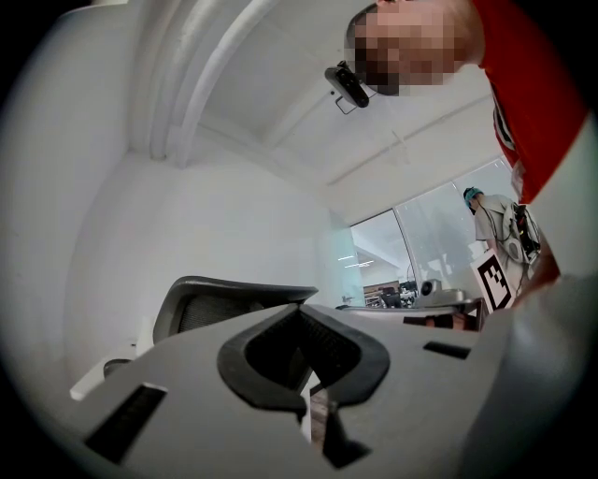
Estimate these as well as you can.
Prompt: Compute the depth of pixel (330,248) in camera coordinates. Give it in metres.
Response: 2.089

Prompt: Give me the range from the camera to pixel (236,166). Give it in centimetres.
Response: 135.9

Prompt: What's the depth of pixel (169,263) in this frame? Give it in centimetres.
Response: 74.8

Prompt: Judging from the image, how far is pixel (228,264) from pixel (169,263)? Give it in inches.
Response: 17.1

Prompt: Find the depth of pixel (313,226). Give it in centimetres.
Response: 197.1

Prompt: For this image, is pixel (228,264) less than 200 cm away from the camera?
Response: Yes.

